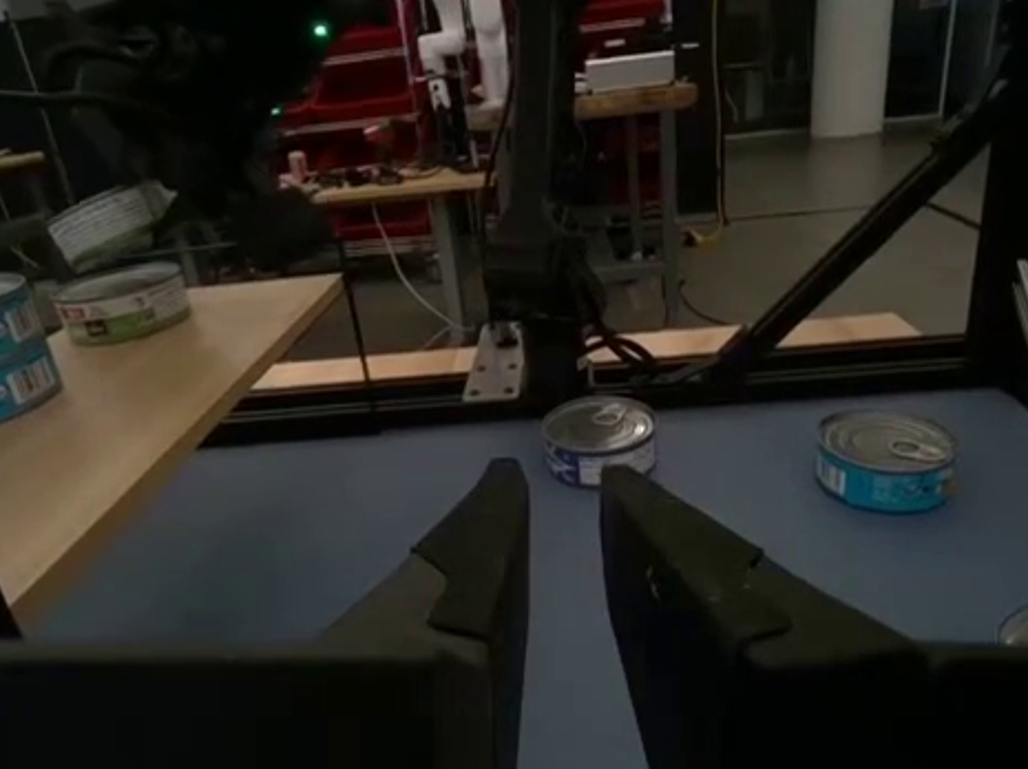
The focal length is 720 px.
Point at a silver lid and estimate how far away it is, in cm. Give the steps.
Position in the image: (600, 423)
Edges: (544, 424), (653, 424)
Apparent size = 653 − 544 = 109 px
Real size ≈ 8.2 cm
Depth = focal length × real size / apparent size = 720 × 8.2 / 109 = 54.2 cm
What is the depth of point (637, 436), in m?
0.520
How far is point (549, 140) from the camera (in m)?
0.567
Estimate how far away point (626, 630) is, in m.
0.091
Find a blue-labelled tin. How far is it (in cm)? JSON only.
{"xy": [885, 449], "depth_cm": 46.2}
